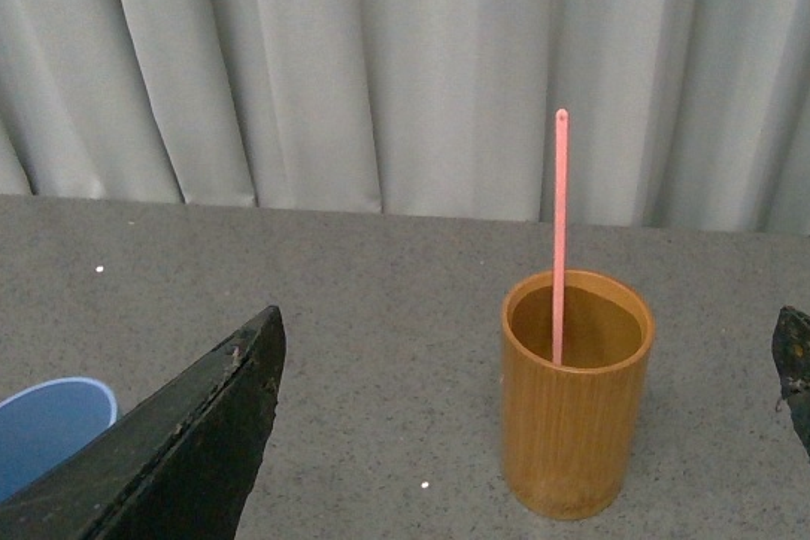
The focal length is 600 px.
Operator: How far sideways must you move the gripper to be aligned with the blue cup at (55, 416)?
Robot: Best guess: 8.5 inches to the left.
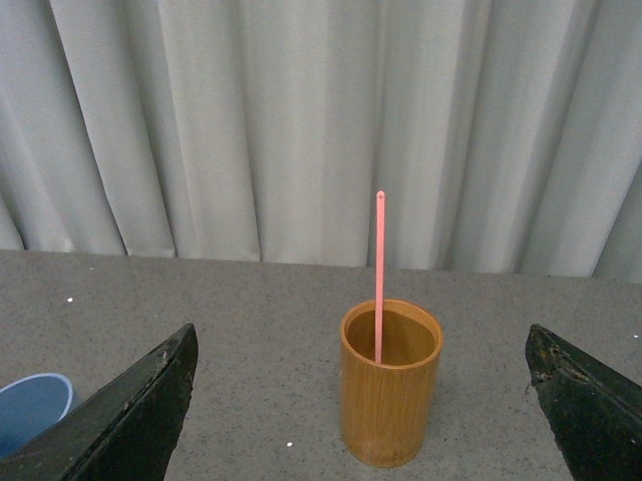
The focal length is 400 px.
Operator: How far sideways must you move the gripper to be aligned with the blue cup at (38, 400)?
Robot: Best guess: 8.9 inches to the left.
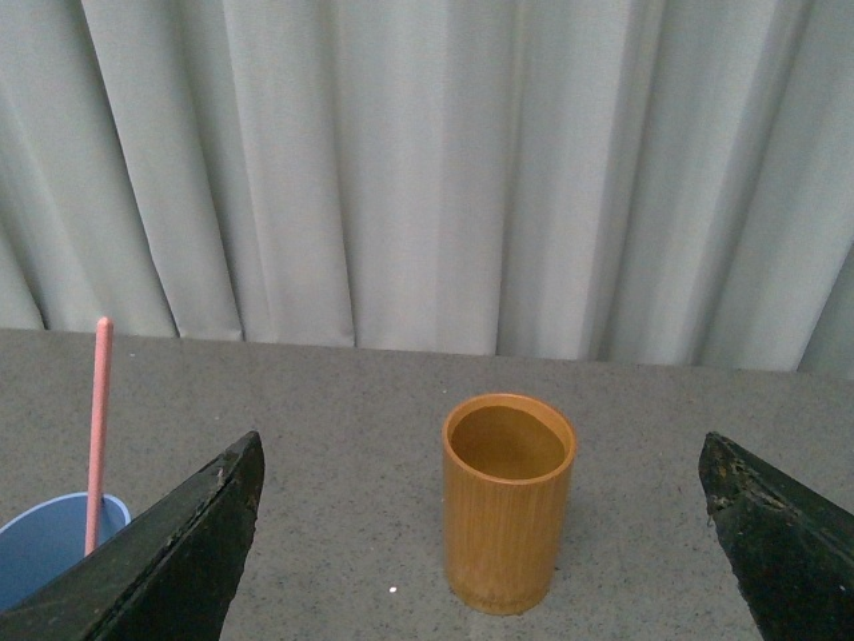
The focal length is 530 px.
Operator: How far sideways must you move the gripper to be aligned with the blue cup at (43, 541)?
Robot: Best guess: 9.1 inches to the left.
